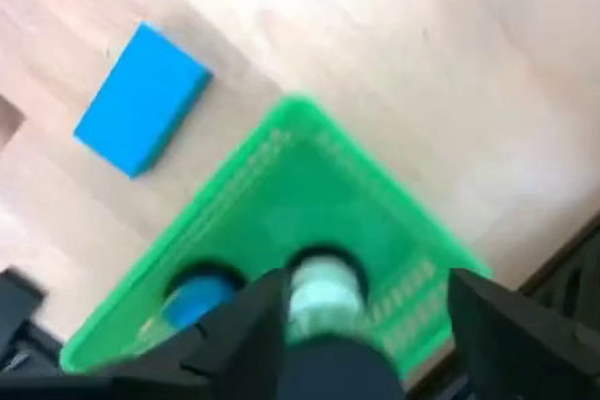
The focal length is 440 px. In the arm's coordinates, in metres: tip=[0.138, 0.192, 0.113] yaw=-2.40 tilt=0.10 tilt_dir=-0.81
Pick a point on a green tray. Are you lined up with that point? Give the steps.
Green tray: pixel (295, 169)
Going straight down, the gripper lands at: (345, 183)
Error right in the image ≈ -0.026 m
Error up in the image ≈ 0.007 m
Image right, in the arm's axes = (cos(yaw), sin(yaw)) = (cos(-2.40), sin(-2.40)) = (-0.737, -0.675)
Image up, in the arm's axes = (-sin(yaw), cos(yaw)) = (0.675, -0.737)
Move = error right × image right + error up × image up = -0.026 × (-0.737, -0.675) + 0.007 × (0.675, -0.737) = (0.024, 0.012) m
New position = tip + move = (0.138, 0.192) + (0.024, 0.012) = (0.162, 0.204) m
Length of the move = √(0.024² + 0.012²) = 0.027 m
Lined up (within 0.02 m)? 0.027 ≥ 0.02, so no
